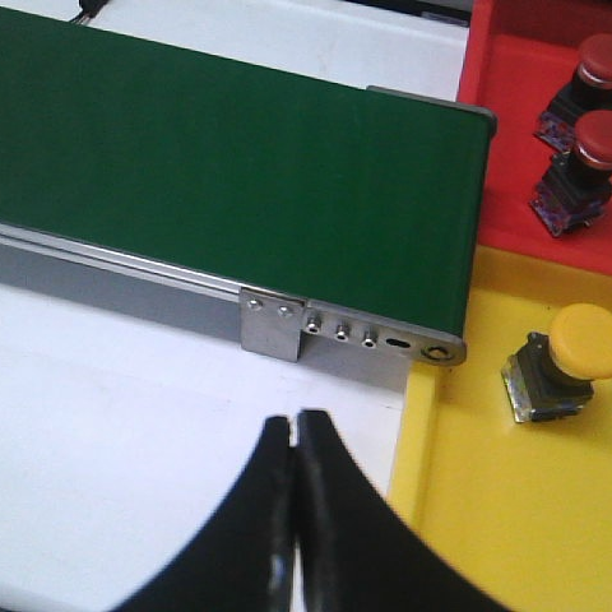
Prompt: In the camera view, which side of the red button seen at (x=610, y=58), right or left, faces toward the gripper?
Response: left

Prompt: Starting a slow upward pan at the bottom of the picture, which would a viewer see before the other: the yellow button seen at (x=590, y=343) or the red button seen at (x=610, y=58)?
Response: the yellow button

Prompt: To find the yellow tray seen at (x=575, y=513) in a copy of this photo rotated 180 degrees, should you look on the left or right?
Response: left

